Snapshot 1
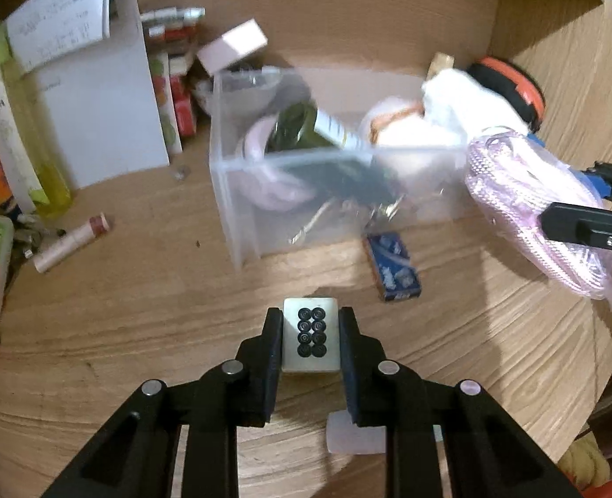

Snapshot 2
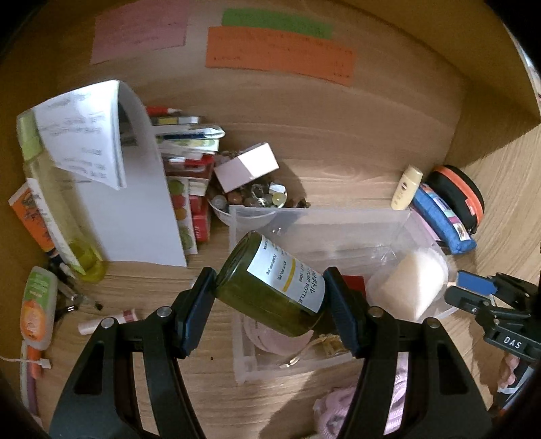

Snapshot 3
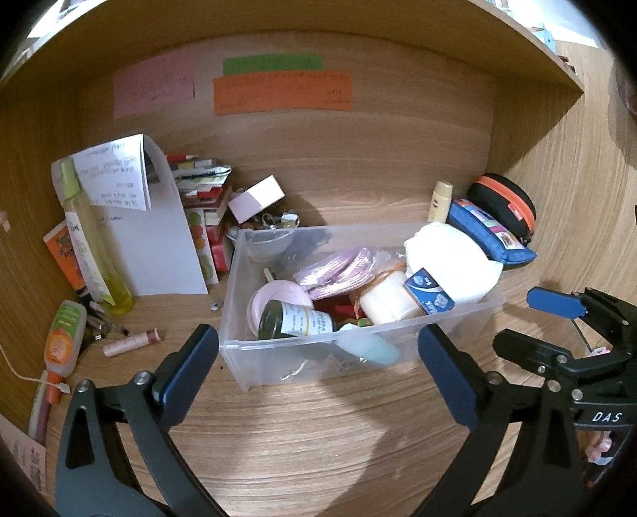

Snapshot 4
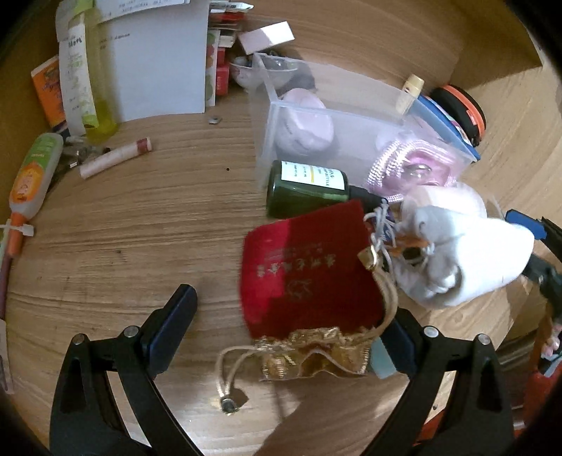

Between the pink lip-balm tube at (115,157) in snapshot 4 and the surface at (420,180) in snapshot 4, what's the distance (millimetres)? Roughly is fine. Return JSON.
{"answer_mm": 274}
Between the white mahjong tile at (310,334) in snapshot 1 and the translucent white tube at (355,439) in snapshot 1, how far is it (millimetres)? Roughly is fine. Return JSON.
{"answer_mm": 54}
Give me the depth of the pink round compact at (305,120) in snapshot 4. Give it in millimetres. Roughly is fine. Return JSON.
{"answer_mm": 122}
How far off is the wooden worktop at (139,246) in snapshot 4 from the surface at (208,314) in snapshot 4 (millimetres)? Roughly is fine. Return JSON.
{"answer_mm": 69}
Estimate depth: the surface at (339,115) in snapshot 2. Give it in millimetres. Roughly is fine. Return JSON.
{"answer_mm": 281}
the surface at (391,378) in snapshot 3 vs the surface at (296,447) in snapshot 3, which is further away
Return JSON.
{"answer": "surface at (391,378) in snapshot 3"}
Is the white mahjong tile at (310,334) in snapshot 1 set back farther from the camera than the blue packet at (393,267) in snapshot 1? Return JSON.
{"answer": false}
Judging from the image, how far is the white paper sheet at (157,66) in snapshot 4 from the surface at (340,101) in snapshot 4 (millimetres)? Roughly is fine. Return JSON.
{"answer_mm": 244}
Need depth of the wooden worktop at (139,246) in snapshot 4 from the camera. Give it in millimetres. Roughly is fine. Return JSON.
{"answer_mm": 127}
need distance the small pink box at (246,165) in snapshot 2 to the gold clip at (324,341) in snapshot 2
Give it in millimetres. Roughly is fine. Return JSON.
{"answer_mm": 208}
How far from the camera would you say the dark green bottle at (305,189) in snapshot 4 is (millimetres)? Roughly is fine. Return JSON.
{"answer_mm": 130}
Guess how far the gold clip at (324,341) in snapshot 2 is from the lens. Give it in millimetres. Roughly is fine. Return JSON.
{"answer_mm": 174}
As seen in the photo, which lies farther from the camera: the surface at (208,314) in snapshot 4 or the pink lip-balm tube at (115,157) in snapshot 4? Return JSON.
{"answer": "pink lip-balm tube at (115,157) in snapshot 4"}
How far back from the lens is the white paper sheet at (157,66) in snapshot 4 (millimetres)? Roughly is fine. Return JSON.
{"answer_mm": 164}
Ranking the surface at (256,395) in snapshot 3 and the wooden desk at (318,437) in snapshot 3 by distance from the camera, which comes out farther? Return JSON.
{"answer": "surface at (256,395) in snapshot 3"}
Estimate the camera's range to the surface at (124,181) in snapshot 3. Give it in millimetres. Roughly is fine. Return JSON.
{"answer_mm": 163}
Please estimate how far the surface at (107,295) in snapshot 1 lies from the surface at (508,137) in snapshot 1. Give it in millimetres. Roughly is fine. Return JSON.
{"answer_mm": 258}
